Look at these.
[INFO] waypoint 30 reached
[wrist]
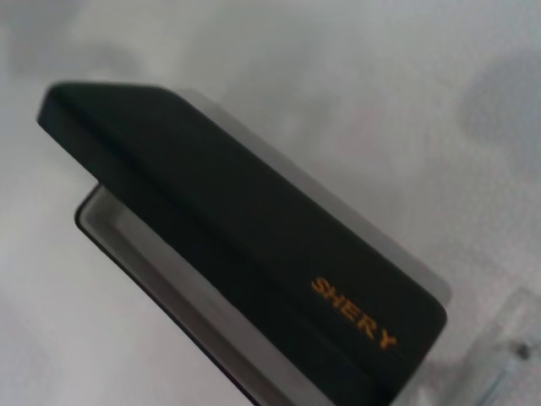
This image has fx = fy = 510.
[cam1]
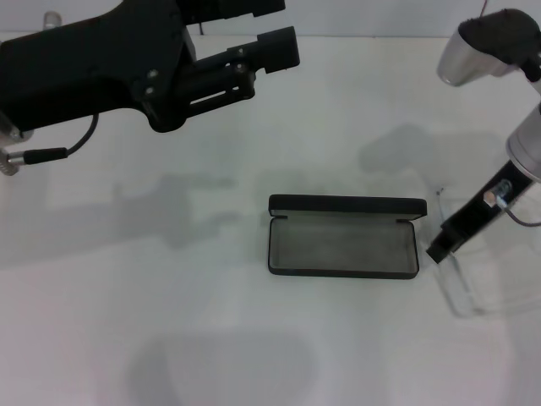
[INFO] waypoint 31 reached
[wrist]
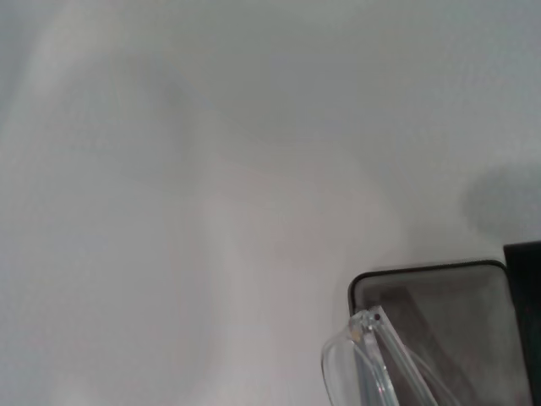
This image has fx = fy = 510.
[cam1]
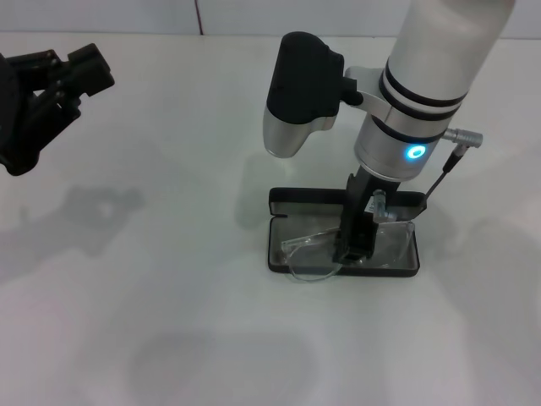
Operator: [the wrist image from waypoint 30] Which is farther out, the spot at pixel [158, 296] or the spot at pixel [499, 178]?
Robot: the spot at pixel [158, 296]
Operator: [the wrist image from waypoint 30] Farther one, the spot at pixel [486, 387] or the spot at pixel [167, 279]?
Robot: the spot at pixel [167, 279]
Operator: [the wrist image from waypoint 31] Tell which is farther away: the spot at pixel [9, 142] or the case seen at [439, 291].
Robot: the spot at pixel [9, 142]
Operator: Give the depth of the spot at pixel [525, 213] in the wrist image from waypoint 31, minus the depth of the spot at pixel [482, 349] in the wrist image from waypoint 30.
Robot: 39 mm
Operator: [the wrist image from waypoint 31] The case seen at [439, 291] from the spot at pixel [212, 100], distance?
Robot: approximately 149 mm
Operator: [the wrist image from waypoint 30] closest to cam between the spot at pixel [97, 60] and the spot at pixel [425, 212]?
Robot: the spot at pixel [425, 212]
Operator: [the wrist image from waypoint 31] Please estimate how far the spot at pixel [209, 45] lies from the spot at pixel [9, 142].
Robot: approximately 118 mm
